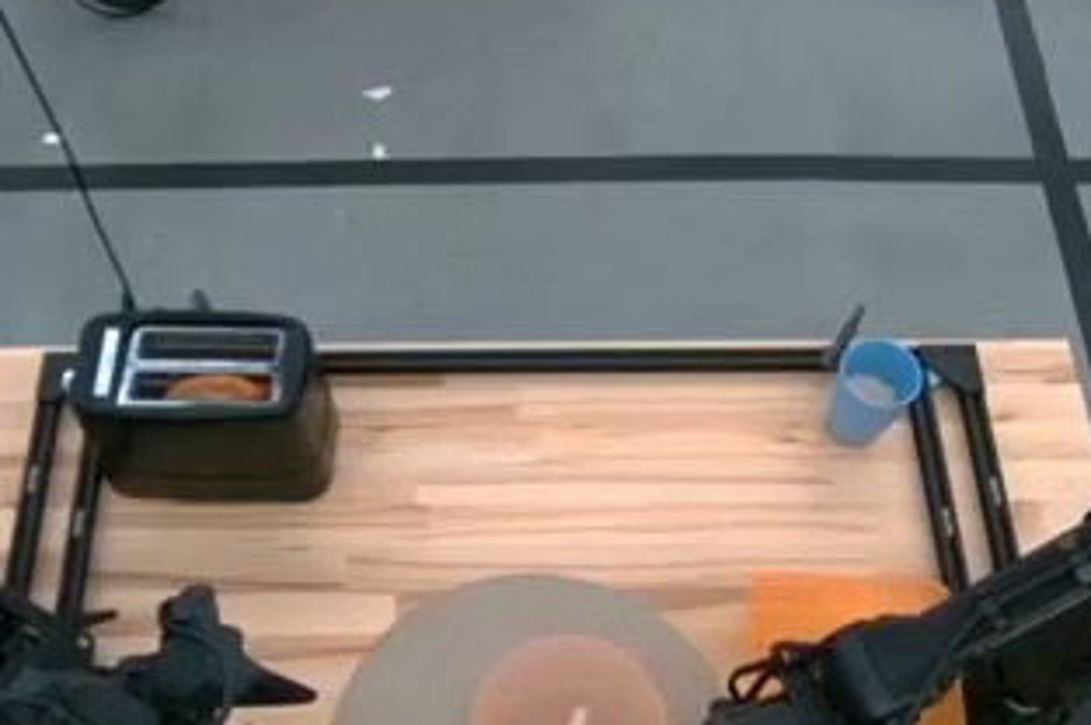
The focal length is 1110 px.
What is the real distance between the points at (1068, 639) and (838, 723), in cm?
21.9
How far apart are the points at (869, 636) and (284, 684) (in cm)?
40.2
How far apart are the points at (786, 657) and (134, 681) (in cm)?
52.6
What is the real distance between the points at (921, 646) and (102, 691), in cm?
50.8
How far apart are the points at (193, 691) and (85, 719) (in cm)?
7.8
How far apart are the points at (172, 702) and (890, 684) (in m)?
0.46
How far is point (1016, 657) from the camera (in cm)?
91.4
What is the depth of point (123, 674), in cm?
69.7
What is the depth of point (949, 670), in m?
0.73
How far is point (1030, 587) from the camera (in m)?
0.70
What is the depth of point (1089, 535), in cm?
67.9
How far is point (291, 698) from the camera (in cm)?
79.0
